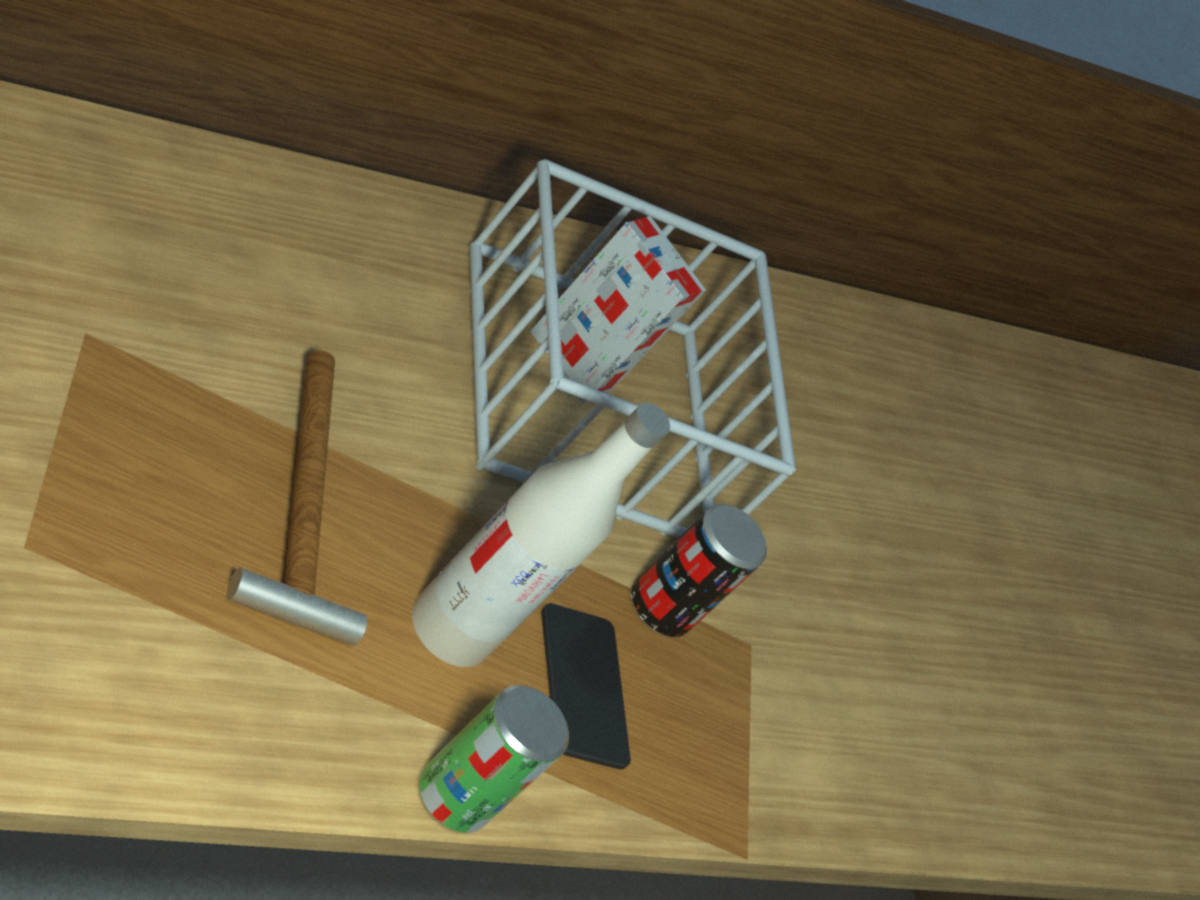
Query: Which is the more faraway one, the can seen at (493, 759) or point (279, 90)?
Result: point (279, 90)
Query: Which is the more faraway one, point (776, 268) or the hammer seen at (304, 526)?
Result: point (776, 268)
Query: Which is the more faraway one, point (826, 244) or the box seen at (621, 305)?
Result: point (826, 244)
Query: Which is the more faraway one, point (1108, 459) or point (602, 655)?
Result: point (1108, 459)
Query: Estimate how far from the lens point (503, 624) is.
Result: 2.04 m
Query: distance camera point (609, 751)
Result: 2.11 m
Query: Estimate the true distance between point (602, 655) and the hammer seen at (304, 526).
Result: 0.29 m
